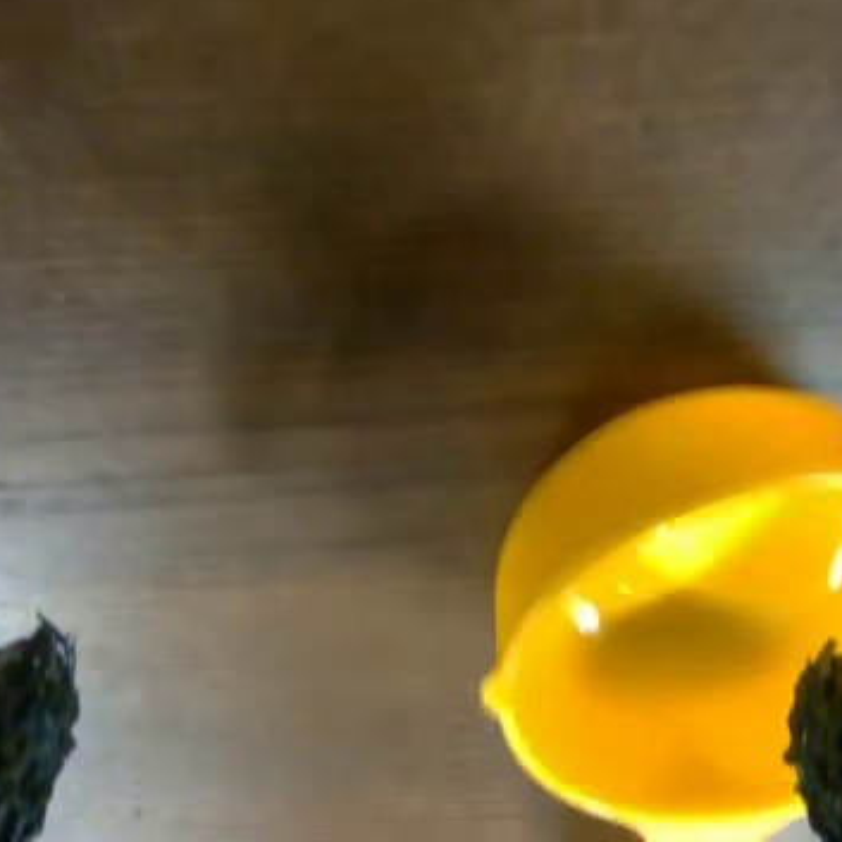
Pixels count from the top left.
Distance from the claw tips to the scoop near (759, 607) is estimated at 5.9 cm.
